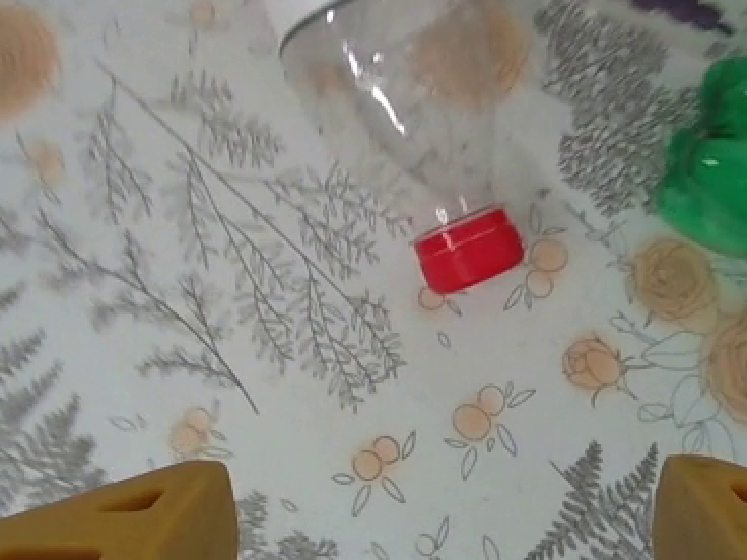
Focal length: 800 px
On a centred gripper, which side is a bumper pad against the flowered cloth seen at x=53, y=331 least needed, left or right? right
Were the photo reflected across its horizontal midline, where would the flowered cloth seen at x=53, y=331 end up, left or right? left
